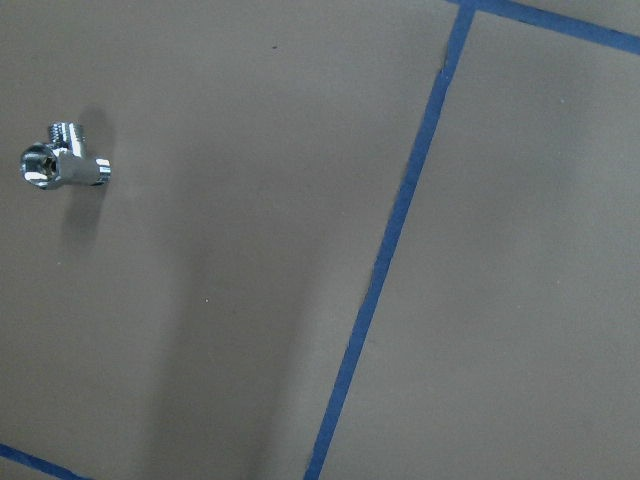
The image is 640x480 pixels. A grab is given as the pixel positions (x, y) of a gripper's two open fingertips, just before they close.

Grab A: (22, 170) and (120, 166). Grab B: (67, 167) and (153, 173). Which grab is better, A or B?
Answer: A

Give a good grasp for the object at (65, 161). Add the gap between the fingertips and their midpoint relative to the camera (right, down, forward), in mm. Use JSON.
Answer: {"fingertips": [[61, 98], [81, 216]], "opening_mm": 76, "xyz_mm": [-160, -52, 296]}

